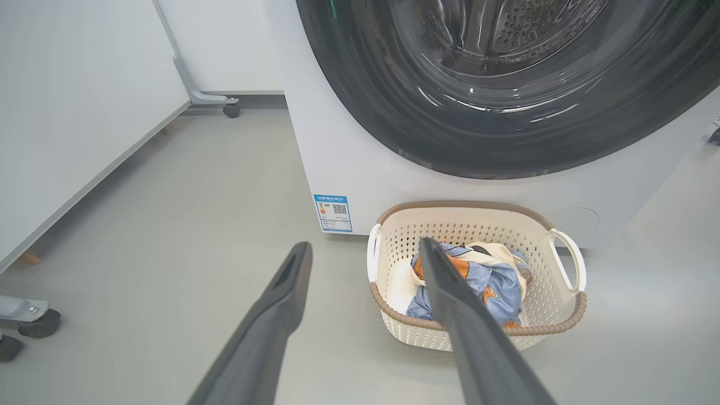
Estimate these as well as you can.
Quick one: the door at <450, 129> nearer the lens than the basket at <478, 231>? (Y/N) -> Y
Which is the more distant of the blue-edged sticker at <333, 213> and the clothes at <495, 286>? Reply in plain English. -> The blue-edged sticker sits farther back.
Let me know how far beyond the point at <356, 224> the point at <64, 242> sits along the viewing direction. (in cm) Reply in plain English. -> Estimated 10.2 centimetres.
The basket at <478, 231> and the clothes at <495, 286>: distance (cm)? Reply in plain English. -> About 11.8 centimetres apart.
how far the point at <477, 181> from the blue-edged sticker at <333, 213>
(in cm) Reply in plain English. -> They're about 27.6 centimetres apart.
Estimate the true distance between the point at <64, 242> and the door at <450, 129>. (in cm) Reply in plain English. -> About 94.7 centimetres, straight-line.
In terms of depth, which comes first from the camera: the point at <61, 304> or the point at <477, 181>? Reply in plain English. -> The point at <477, 181>, by the look of it.
How far is the point at <94, 194> from me, looking through this camera (cm)? Reply in plain English. -> It's roughly 80.7 centimetres from the lens.
